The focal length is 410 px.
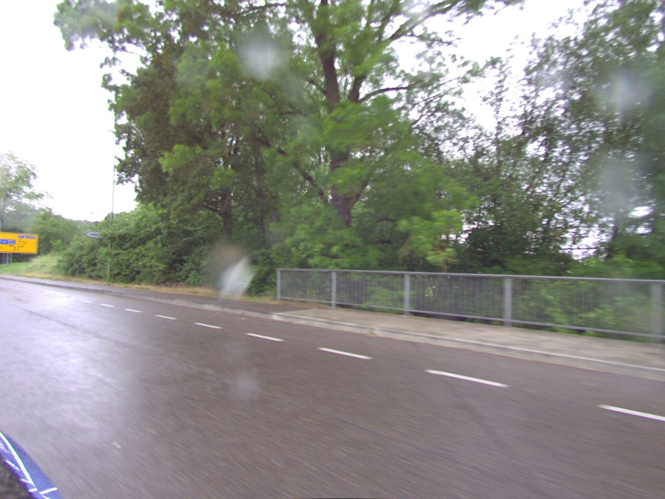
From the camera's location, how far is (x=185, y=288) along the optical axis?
60.0 ft

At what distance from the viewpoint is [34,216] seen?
2268 inches

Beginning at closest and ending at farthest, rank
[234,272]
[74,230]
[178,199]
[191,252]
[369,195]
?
[369,195]
[178,199]
[234,272]
[191,252]
[74,230]

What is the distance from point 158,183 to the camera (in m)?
18.9

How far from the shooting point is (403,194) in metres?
12.5

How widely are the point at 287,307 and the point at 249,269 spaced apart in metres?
4.84

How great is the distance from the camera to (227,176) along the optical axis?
13.4m

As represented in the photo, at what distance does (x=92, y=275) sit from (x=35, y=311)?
14.1m

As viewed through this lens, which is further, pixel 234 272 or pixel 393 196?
pixel 234 272

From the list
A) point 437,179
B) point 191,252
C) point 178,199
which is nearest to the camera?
point 437,179

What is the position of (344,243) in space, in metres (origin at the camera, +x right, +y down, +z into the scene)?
(0.36, -0.17, 12.08)

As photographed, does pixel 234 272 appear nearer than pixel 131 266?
Yes

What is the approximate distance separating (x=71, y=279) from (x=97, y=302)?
14.6 metres

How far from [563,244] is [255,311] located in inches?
373

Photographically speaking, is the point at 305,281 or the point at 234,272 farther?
the point at 234,272

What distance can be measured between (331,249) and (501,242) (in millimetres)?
7516

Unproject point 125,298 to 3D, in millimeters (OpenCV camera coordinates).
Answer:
(-7644, 1768, 15562)

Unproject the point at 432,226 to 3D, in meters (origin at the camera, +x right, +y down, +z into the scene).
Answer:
(2.59, -0.57, 10.70)

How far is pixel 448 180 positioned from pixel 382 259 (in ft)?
10.2

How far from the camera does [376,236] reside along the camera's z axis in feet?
42.0

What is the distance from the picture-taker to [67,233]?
53235 millimetres

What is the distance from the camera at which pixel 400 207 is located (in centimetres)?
1249

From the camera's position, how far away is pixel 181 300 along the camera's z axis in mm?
13264
